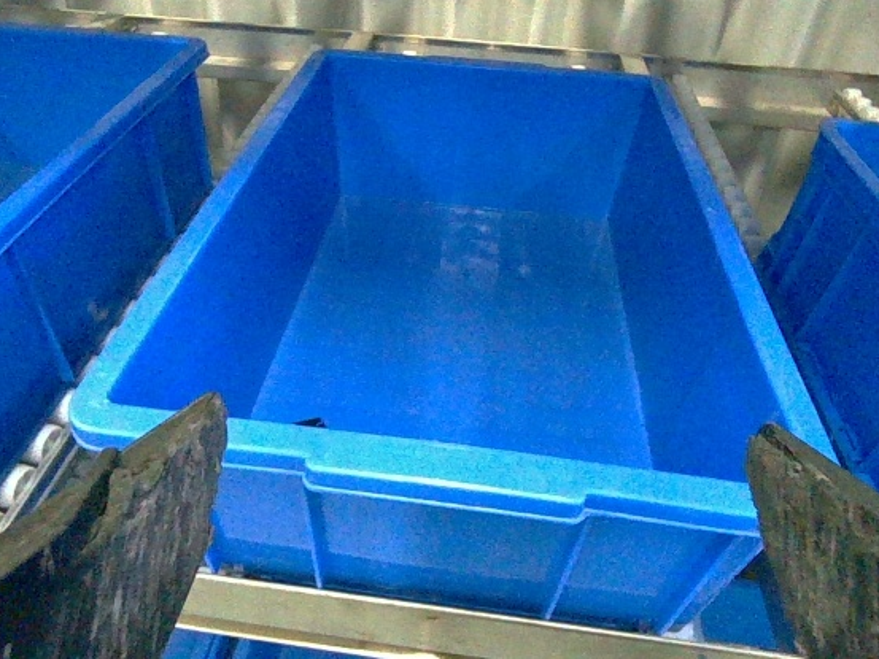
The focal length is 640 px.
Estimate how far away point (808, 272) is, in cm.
56.2
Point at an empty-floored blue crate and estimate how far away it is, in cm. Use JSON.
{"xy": [477, 269], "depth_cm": 67.6}
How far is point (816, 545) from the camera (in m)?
0.09
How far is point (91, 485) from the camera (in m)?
0.08
